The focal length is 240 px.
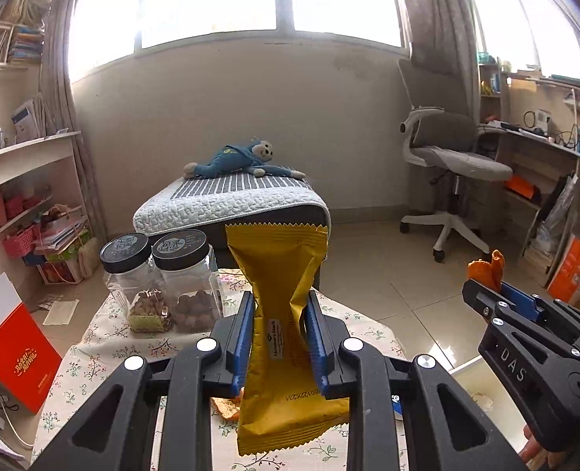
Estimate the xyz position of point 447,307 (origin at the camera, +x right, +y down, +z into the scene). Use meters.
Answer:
(0.582, 0.260, 0.728)

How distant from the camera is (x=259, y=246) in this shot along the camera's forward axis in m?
0.125

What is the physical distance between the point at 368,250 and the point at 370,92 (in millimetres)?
844

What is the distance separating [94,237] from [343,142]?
4.777 ft

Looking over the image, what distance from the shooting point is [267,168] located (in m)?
0.845

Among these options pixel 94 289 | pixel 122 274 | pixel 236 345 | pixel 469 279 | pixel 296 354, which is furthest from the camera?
pixel 94 289

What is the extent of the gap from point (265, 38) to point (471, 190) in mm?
1477

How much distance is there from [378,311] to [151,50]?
5.053 feet

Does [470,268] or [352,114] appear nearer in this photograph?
[470,268]

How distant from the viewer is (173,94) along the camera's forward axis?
36.81 inches

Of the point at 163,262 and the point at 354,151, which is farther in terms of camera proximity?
the point at 354,151

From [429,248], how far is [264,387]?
48.75 inches

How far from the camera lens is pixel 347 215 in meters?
1.386

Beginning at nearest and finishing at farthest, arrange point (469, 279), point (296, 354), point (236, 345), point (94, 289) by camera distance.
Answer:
point (236, 345)
point (296, 354)
point (469, 279)
point (94, 289)

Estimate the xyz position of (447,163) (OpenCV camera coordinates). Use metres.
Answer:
(0.667, -0.305, 0.834)

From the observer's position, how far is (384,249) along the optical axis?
111.0 centimetres

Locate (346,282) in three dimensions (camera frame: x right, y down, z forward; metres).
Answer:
(0.219, 0.182, 0.912)

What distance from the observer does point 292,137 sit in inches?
45.31

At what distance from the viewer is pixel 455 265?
95.4 centimetres

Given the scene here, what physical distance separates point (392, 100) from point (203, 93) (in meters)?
1.008

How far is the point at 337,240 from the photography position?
3.988 feet

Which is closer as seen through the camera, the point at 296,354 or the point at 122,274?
the point at 296,354

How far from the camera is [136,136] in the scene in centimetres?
97.7
